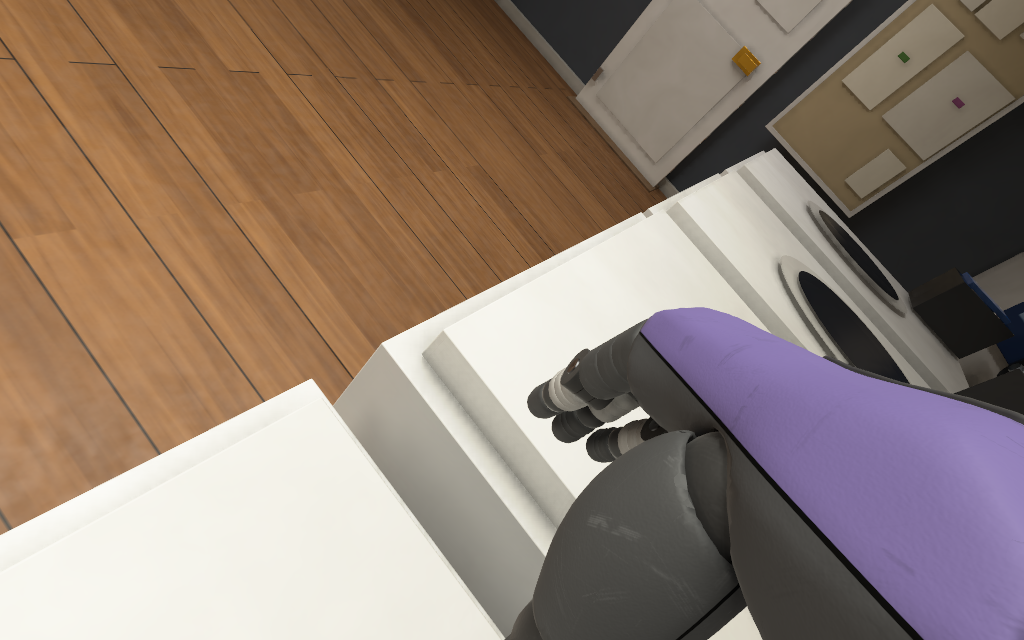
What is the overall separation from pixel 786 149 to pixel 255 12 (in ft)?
10.388

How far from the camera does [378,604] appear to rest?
12.15 inches

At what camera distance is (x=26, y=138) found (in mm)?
1244

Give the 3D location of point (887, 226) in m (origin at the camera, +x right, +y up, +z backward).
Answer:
(2.531, 0.630, -3.262)

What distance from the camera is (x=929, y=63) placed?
2.732m

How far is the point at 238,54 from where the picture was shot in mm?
1884

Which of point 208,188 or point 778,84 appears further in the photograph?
point 778,84

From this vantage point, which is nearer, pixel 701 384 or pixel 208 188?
pixel 701 384

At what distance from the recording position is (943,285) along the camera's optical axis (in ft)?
6.958

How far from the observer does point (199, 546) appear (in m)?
0.273

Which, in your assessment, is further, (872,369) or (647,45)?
(647,45)

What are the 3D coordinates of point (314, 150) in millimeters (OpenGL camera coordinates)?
(-749, 643, -1835)

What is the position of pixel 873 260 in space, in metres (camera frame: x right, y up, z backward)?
(1.726, 0.284, -2.312)

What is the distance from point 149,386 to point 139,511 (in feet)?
3.411

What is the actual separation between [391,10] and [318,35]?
79.7cm

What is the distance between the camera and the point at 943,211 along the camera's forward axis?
3083 millimetres

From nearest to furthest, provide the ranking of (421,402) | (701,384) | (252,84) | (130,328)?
1. (701,384)
2. (421,402)
3. (130,328)
4. (252,84)

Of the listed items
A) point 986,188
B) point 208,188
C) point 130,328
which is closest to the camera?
point 130,328

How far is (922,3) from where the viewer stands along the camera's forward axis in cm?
267.6

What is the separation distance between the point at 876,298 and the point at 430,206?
1787mm

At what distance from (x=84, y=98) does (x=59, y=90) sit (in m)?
0.054

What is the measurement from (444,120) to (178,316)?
1.732 m

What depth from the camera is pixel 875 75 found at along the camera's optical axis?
2.871m
